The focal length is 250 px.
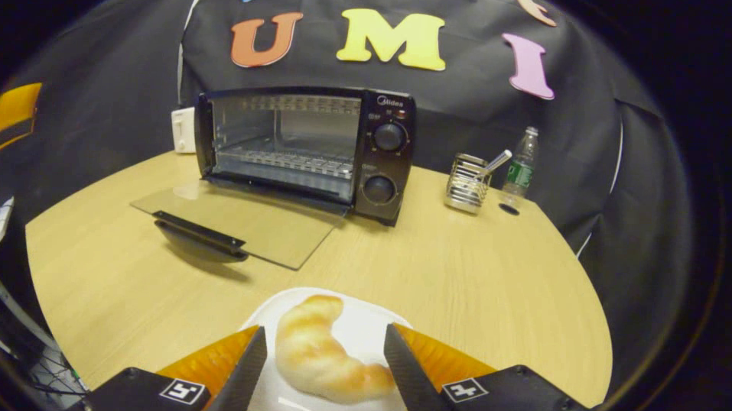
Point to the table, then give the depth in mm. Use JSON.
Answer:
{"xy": [482, 275], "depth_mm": 275}

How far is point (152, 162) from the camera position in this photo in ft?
1.709

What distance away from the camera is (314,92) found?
10.78 inches

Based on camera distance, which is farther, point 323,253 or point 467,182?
point 467,182

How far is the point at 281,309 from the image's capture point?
0.567 feet

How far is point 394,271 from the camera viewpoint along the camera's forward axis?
259 mm

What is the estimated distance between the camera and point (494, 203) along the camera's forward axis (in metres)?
0.540

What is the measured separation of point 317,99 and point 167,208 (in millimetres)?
301

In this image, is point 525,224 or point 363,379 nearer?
point 363,379

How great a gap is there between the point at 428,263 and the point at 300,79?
794 mm

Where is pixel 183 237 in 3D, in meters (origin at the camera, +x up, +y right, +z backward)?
(-0.035, -0.201, -0.216)

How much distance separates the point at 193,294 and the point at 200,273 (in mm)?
32

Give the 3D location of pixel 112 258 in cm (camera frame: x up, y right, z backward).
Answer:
(-6.2, -31.1, -17.4)

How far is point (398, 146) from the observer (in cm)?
29.0

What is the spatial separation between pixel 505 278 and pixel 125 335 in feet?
1.405

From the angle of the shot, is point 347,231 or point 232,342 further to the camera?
point 347,231

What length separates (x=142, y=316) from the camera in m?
0.127

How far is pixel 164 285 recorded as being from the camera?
0.556 ft
